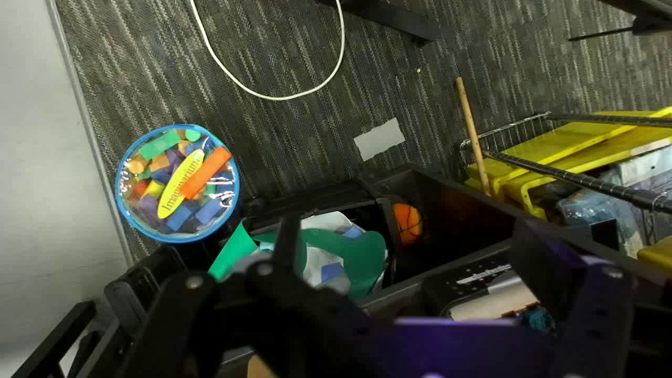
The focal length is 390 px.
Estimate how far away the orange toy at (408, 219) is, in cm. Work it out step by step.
Actual size: about 12.7 cm
Edges: (404, 204), (414, 241)
Apparent size = sqrt((414 - 404)^2 + (241 - 204)^2) = 38 px
Depth = focal length * actual size / apparent size = 390 * 12.7 / 38 = 130.3 cm
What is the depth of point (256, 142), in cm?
139.1
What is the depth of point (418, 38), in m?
1.423
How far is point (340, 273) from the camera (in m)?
0.907
